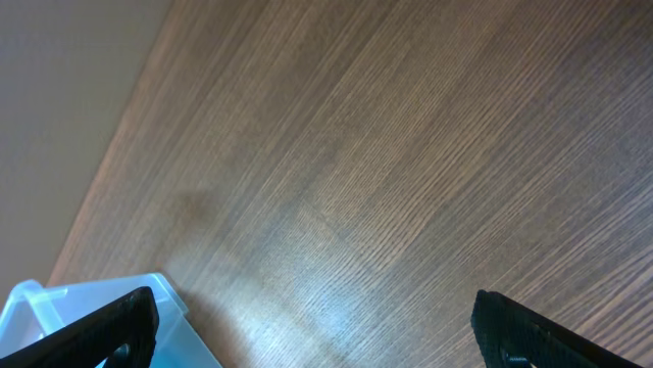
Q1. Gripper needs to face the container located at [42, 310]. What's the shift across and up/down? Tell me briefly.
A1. Shift 24.4 cm to the left and 14.6 cm down.

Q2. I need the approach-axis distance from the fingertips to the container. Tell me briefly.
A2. About 13.8 cm, forward only.

